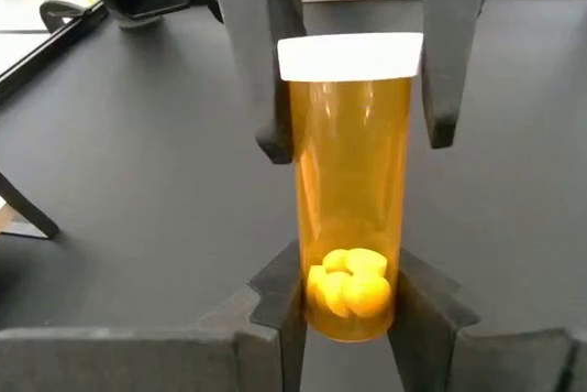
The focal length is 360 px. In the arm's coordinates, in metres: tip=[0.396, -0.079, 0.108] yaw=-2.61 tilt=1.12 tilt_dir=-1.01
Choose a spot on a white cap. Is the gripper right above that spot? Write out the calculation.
White cap: pixel (368, 56)
Spot straight below the gripper: (340, 260)
Offset right in the picture ≈ 0.005 m
Offset up in the picture ≈ -0.003 m
Picture right, in the arm's axes = (cos(yaw), sin(yaw)) = (cos(-2.61), sin(-2.61)) = (-0.862, -0.507)
Picture up, in the arm's axes = (-sin(yaw), cos(yaw)) = (0.507, -0.862)
Move = offset right · picture right + offset up · picture up = 0.005 · (-0.862, -0.507) + (-0.003) · (0.507, -0.862) = (-0.006, 0.000) m
Target = tip + move = (0.396, -0.079) + (-0.006, 0.000) = (0.390, -0.079) m
Distance to move = √((-0.006)² + 0.000²) = 0.006 m
Lined up (within 0.02 m)? 0.006 < 0.02, so yes
